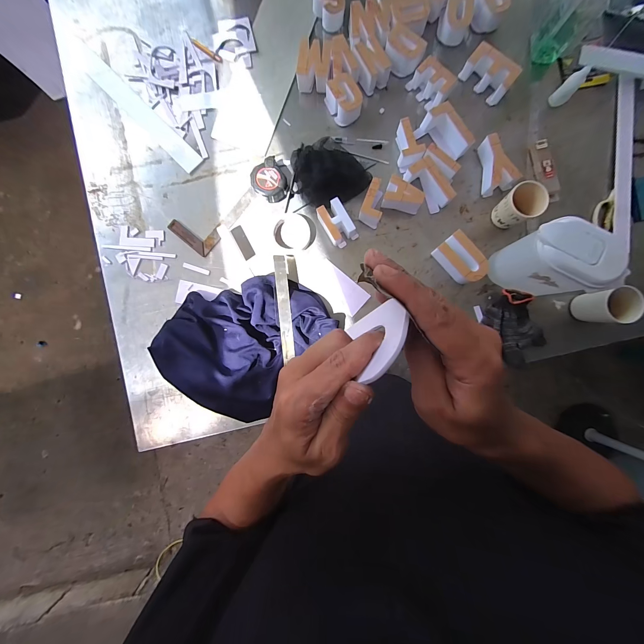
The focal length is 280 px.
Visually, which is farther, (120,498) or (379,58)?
(120,498)

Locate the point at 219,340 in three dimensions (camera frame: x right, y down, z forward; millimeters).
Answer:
(-225, 41, 607)

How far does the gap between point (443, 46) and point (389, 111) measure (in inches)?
8.02

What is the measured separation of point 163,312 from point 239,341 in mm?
215

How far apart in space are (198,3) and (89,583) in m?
2.423

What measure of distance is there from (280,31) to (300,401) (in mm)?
900

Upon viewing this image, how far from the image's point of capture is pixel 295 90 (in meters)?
0.669

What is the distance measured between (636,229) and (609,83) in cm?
36.3

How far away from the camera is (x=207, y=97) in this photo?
67.0 cm

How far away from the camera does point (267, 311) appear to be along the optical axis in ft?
1.949

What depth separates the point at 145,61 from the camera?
66.7 centimetres

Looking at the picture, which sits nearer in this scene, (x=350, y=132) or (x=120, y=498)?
(x=350, y=132)

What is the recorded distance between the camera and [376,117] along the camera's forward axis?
26.45 inches

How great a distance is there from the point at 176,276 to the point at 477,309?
70.3cm

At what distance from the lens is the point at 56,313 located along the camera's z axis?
143.0 cm

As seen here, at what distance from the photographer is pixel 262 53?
666 millimetres

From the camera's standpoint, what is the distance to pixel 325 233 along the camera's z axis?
2.131 feet

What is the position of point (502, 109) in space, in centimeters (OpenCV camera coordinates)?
(43.6, -51.3, 66.9)

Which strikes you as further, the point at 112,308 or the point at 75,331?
the point at 75,331

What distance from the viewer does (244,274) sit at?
65.0 centimetres

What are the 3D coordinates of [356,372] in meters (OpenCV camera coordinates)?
(0.021, 0.031, 0.170)
